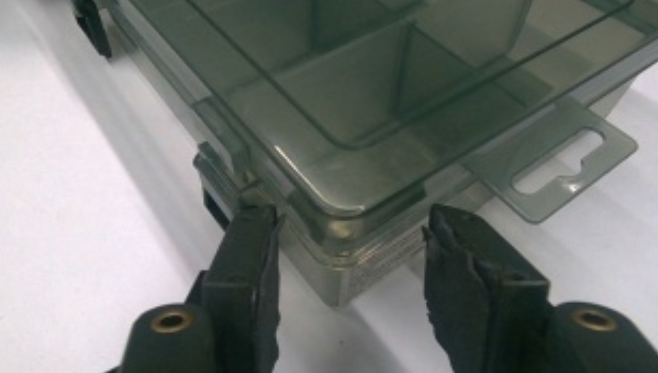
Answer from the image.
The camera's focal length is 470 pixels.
Input: How far away does the box at (374, 63) sit from the point where this was shot? I need it in inches. No need to be exact. Tell me briefly.
Output: The box at (374, 63) appears at a camera distance of 5 in.
Input: How far away does pixel (399, 318) sit from the point where this was shot? I need it in inches. No need to be exact. Tell me briefly.
Output: Pixel (399, 318) appears at a camera distance of 5 in.
Input: How far away does pixel (290, 76) sit from the point where this was shot? I need it in inches. No need to be exact. Tell me briefly.
Output: Pixel (290, 76) appears at a camera distance of 5 in.
